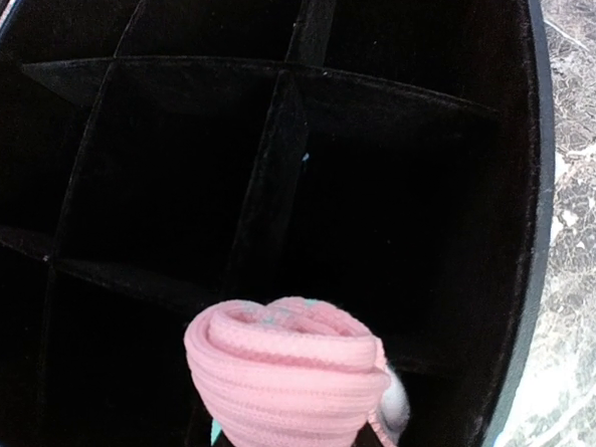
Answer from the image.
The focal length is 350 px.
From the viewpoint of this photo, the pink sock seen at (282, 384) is 6.1 cm away.
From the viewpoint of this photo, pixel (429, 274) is 14.3 cm away.
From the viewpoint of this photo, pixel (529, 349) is 7.0 cm away.
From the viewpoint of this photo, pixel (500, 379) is 6.9 cm away.
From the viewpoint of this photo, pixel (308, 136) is 15.6 cm away.
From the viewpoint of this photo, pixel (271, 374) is 6.1 cm away.
